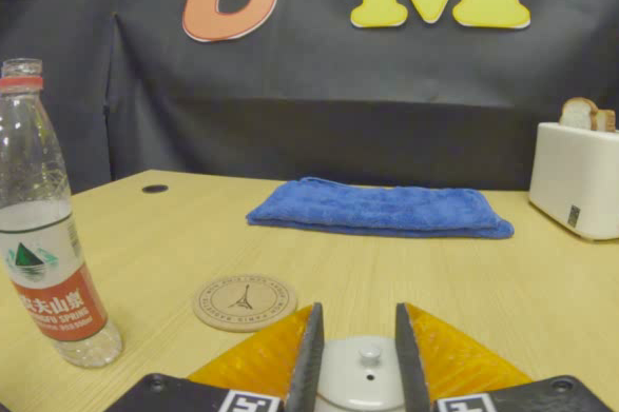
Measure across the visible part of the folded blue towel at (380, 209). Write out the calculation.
Actual size ≈ 34.8 cm
Endpoints: (265, 201), (502, 218)
Size in the image = √((502 - 265)² + (218 - 201)²) = 238 px
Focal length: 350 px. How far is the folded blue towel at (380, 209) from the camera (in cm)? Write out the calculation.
Depth = focal length · actual size / size in the image = 350 · 34.8 / 238 = 51.2 cm
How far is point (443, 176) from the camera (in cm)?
72.3
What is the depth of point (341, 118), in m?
0.743
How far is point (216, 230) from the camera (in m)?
0.448
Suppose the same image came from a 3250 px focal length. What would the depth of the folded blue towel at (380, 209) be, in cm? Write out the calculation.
Depth = focal length · actual size / size in the image = 3250 · 34.8 / 238 = 475.2 cm
